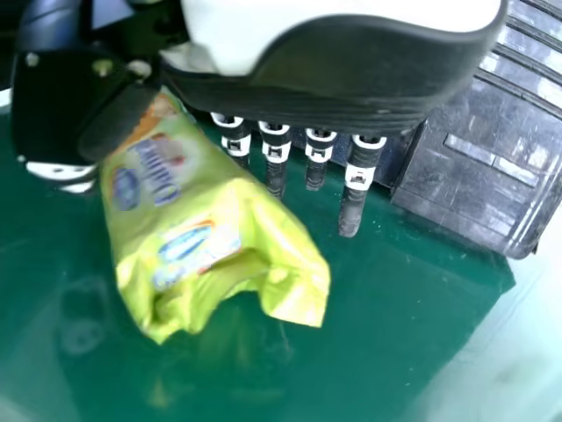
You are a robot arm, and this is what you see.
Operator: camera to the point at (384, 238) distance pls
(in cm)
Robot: 19.2cm
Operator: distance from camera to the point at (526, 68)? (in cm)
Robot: 14.1cm
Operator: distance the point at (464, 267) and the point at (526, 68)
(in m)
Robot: 0.128m
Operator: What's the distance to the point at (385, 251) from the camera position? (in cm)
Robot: 18.2cm
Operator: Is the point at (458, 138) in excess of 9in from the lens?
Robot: no
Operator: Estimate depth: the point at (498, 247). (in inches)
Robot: 7.3in
